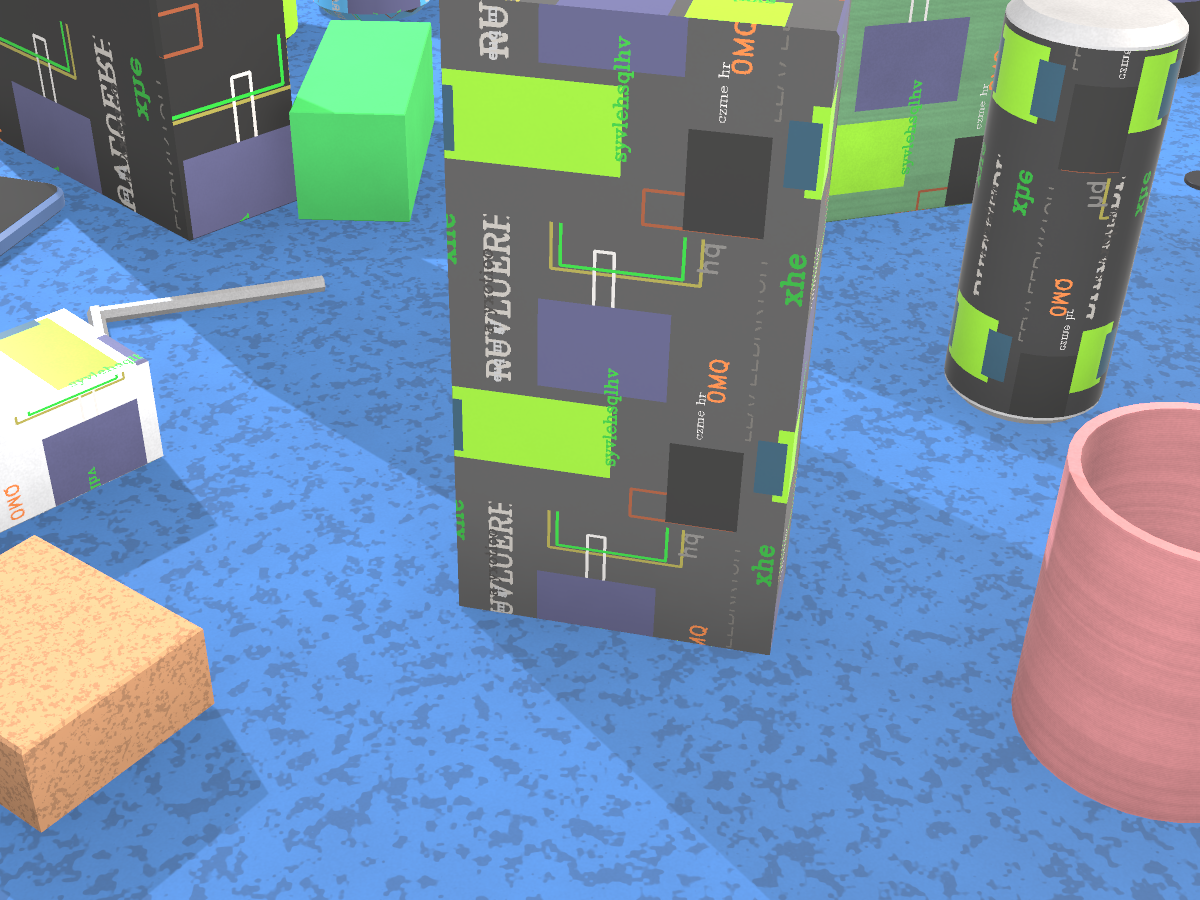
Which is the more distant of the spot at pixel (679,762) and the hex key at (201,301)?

The hex key at (201,301).

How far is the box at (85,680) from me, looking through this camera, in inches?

14.4 inches.

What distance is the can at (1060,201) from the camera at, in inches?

18.5 inches.

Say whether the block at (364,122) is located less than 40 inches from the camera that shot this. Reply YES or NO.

YES.

